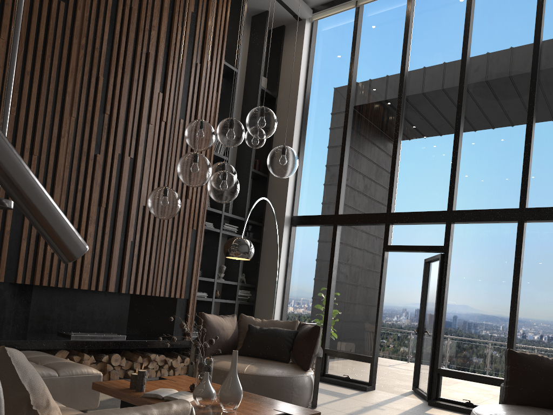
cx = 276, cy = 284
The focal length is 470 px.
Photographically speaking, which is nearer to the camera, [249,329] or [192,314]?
[249,329]

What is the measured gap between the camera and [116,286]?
5.58 meters

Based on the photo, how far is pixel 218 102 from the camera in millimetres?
6653

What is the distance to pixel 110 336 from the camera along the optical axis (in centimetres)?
565

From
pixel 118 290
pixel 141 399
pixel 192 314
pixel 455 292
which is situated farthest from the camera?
pixel 192 314

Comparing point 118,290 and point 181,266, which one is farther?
point 181,266

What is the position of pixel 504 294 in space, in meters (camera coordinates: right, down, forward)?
(2.79, 0.13, 5.77)

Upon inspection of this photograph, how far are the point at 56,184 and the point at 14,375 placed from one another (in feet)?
12.2

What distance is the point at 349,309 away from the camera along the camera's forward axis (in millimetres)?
7056

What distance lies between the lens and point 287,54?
7.91 metres

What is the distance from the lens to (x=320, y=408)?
509 cm

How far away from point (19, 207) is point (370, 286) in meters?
6.64

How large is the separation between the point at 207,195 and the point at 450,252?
3378 mm

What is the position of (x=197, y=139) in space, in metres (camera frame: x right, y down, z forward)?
(-0.60, -1.10, 3.60)

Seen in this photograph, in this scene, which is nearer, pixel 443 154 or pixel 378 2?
pixel 443 154

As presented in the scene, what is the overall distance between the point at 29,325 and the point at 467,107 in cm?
606

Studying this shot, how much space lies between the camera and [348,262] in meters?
7.14

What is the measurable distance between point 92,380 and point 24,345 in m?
1.16

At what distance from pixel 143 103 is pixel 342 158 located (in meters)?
3.06

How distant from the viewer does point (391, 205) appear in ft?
21.9

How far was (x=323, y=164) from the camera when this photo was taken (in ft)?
24.9

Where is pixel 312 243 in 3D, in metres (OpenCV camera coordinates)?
(0.58, -0.66, 7.57)

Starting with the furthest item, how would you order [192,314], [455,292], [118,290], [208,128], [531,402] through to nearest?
[192,314] → [455,292] → [118,290] → [531,402] → [208,128]
